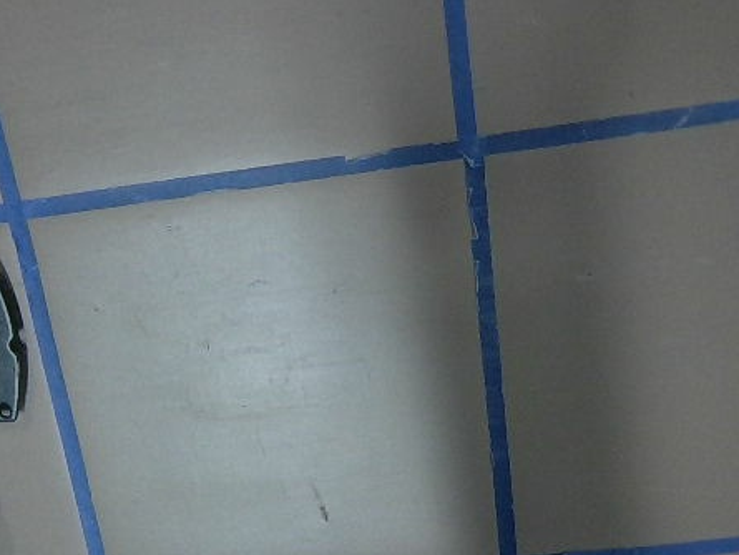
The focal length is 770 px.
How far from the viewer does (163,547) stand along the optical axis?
0.44m

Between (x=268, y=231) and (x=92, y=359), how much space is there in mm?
123

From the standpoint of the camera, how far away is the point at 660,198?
40.0 centimetres

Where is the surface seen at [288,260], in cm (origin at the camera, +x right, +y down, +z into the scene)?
(-4.3, -0.9, 40.6)

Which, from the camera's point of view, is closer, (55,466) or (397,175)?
(397,175)

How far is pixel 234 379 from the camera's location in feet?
1.38

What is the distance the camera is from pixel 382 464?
431 millimetres

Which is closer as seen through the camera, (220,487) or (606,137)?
(606,137)

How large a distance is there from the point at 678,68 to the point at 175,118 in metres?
0.25

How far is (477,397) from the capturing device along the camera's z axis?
42.3 cm

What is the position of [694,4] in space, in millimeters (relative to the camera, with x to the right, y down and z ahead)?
(153, -129, 381)

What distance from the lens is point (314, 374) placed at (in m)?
0.42

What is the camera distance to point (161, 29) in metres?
0.38

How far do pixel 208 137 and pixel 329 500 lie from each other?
0.698 feet

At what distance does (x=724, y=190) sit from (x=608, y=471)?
161 millimetres

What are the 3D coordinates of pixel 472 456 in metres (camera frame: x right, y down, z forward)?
(0.057, 0.100, 0.430)

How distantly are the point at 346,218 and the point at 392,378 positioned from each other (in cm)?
9.1

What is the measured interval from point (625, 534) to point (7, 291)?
1.215 feet

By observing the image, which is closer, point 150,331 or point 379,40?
point 379,40

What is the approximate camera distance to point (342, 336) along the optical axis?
415 millimetres

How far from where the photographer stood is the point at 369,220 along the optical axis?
40.2 centimetres
